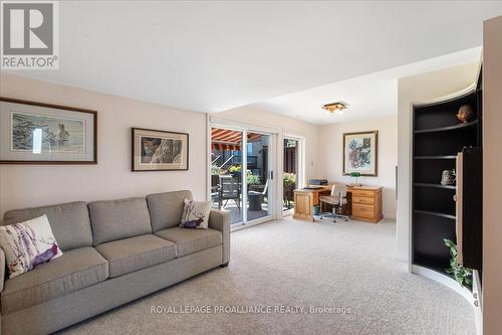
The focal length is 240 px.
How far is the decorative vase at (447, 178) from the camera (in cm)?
251.6
